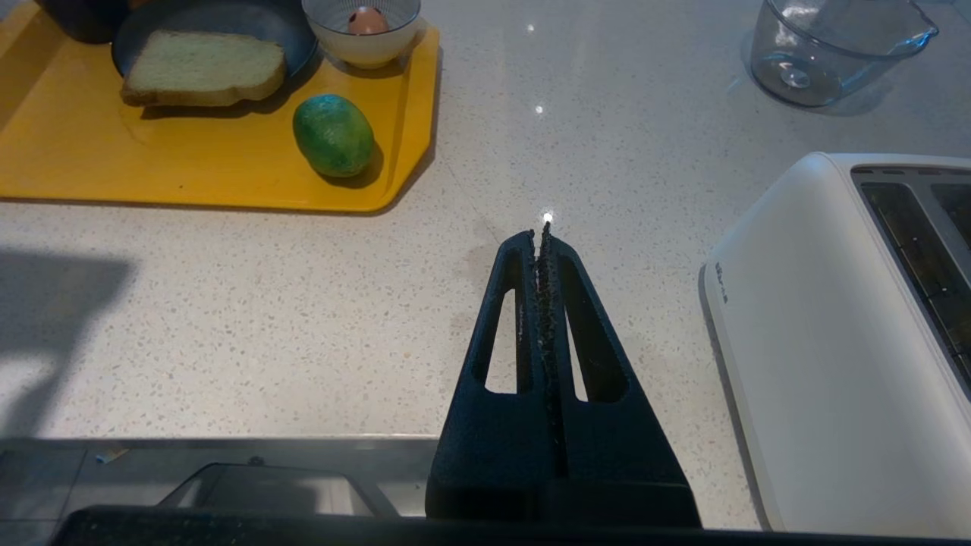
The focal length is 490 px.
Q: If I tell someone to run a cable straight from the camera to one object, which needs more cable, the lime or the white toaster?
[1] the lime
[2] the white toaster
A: [1] the lime
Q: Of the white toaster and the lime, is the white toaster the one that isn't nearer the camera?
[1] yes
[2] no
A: [2] no
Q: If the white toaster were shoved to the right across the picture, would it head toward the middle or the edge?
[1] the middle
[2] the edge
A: [2] the edge
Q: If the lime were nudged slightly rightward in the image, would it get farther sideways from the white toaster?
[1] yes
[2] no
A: [2] no
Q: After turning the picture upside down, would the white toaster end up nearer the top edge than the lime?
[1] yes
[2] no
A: [1] yes
